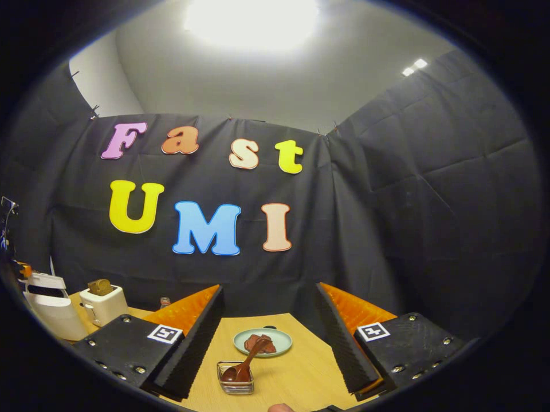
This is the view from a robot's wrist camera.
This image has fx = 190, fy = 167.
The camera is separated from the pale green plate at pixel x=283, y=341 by 482 millimeters.
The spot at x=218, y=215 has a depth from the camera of 995 millimeters.
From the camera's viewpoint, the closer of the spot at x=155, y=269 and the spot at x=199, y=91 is the spot at x=155, y=269.
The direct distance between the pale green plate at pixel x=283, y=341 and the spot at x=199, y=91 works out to 3241 millimeters.
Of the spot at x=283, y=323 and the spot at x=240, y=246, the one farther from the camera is the spot at x=240, y=246.
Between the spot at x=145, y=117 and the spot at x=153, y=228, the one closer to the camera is the spot at x=153, y=228.
